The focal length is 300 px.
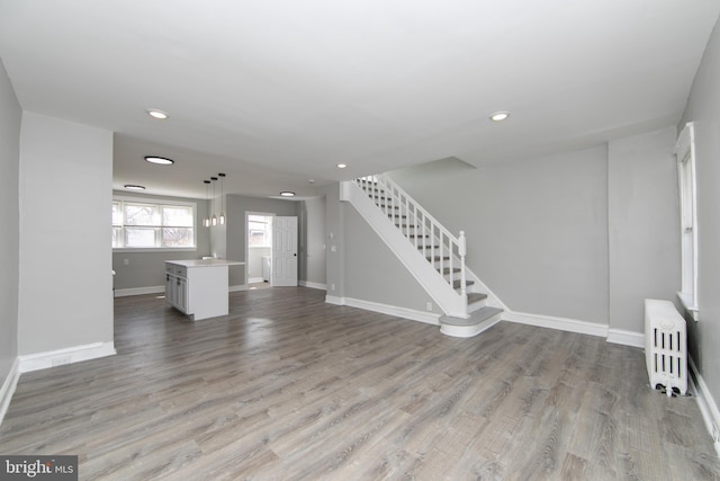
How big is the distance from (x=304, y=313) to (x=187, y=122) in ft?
11.8

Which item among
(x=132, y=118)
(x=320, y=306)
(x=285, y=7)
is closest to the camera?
(x=285, y=7)

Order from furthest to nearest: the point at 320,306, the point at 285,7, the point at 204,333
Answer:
the point at 320,306
the point at 204,333
the point at 285,7

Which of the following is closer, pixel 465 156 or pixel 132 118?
pixel 132 118

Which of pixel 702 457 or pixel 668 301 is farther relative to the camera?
pixel 668 301

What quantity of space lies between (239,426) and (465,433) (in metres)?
1.56

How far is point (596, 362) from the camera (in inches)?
126

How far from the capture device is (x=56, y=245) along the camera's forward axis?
3049 millimetres

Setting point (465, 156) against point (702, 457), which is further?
point (465, 156)

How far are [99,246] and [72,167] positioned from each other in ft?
2.82

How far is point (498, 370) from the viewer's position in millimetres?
3023

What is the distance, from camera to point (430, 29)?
1739 millimetres

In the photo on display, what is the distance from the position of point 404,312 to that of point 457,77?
3844mm

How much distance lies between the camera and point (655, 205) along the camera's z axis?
3.45m

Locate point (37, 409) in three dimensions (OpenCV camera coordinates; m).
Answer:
(-2.49, 1.30, 2.30)

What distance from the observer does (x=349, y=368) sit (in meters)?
3.05

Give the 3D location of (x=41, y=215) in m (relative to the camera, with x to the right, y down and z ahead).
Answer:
(-3.18, -0.25, 2.97)

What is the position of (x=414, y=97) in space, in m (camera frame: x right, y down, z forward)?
(0.47, -1.22, 2.54)

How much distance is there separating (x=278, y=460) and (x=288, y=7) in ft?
8.32

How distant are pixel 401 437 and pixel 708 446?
193 centimetres

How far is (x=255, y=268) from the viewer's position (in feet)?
32.7

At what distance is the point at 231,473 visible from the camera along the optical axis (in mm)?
1652

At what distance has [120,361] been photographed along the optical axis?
10.6 feet
